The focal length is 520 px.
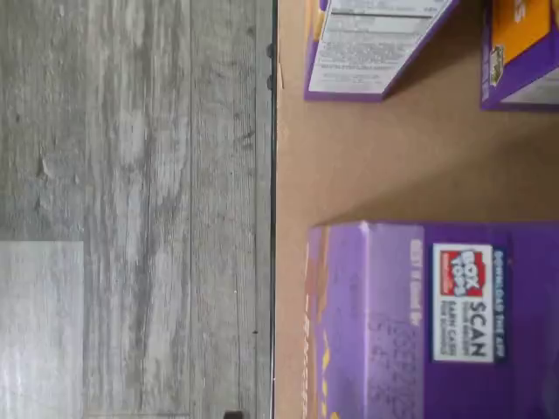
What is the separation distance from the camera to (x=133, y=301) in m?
0.379

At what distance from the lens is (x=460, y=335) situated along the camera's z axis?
0.112 m

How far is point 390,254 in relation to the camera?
115 millimetres

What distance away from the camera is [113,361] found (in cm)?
37.8

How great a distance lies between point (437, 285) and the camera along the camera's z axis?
0.373ft

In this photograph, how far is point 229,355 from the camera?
14.97 inches

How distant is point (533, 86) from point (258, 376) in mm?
257

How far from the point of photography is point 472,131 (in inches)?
12.50

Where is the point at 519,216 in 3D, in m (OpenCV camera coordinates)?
(0.139, -0.001, 0.317)

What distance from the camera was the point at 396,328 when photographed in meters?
0.114

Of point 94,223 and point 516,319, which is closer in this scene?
point 516,319

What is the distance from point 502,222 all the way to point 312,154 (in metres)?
0.121

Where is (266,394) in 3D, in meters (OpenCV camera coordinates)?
(-0.015, 0.126, 0.381)

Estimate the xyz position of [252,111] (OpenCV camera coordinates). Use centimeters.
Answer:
(-2.5, -7.9, 38.6)

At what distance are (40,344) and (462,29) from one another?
351 mm

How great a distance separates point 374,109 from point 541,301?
220mm

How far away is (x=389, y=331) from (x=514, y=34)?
21.7cm

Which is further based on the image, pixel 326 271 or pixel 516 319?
pixel 326 271

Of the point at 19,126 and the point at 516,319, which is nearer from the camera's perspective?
the point at 516,319

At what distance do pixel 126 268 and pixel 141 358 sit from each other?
0.214 ft

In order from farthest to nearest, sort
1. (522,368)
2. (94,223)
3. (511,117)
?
(94,223)
(511,117)
(522,368)

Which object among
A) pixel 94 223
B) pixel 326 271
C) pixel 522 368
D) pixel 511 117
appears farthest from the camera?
pixel 94 223

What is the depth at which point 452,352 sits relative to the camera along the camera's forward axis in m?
0.112
